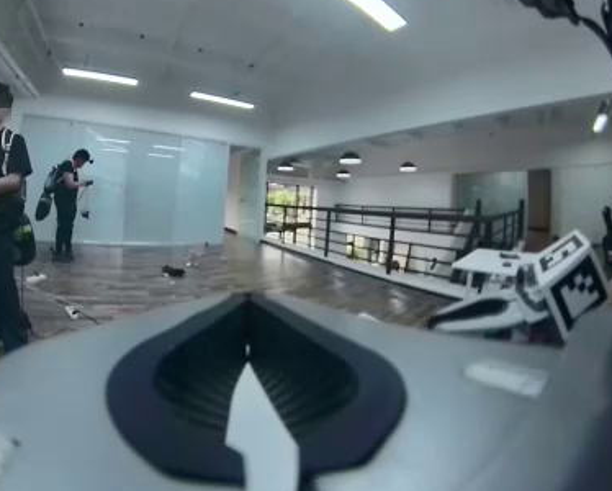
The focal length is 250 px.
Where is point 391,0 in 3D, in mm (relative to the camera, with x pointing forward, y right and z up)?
(2059, 1214, 2718)

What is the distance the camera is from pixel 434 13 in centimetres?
222.6

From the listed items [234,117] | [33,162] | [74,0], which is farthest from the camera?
[234,117]

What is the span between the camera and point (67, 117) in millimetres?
2559

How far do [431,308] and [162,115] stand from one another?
509.5cm

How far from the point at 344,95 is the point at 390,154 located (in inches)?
61.89

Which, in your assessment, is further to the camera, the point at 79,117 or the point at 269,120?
the point at 269,120

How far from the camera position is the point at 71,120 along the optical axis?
2614mm

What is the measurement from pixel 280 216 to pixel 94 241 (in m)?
3.764

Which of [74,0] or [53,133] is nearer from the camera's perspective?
[74,0]

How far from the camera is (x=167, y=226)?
4.184 meters

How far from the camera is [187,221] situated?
14.524 feet

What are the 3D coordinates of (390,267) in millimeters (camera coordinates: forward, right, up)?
(3593, 1167, -324)

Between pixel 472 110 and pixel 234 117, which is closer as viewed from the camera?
pixel 472 110

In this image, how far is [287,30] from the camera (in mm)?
2685

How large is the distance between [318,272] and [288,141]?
2.752 metres

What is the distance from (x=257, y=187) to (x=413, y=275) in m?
3.436

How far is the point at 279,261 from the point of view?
4.188m

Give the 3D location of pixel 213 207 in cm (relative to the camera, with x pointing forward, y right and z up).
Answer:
(473.0, -184.2, 73.4)

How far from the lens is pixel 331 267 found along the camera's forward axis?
13.309 feet

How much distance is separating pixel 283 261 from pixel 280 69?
3438 mm

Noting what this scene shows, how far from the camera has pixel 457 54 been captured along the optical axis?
2350 mm

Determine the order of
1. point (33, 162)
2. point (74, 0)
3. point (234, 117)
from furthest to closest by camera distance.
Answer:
point (234, 117) > point (33, 162) > point (74, 0)
